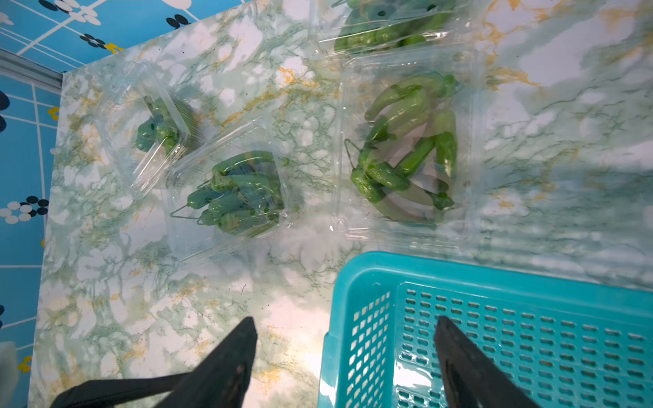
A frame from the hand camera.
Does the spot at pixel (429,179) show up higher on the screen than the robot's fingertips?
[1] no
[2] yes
2
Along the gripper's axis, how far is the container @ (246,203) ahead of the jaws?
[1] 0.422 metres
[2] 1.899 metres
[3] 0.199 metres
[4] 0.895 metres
3
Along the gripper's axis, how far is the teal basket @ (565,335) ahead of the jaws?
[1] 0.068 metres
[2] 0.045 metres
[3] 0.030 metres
1
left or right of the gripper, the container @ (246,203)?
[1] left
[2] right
1
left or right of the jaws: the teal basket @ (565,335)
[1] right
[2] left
1
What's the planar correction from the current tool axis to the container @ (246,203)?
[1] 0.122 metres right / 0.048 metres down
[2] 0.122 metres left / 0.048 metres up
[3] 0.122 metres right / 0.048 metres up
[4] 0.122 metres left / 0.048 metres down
4
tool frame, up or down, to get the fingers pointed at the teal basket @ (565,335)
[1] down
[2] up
1
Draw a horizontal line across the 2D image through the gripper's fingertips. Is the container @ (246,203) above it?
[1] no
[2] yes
2
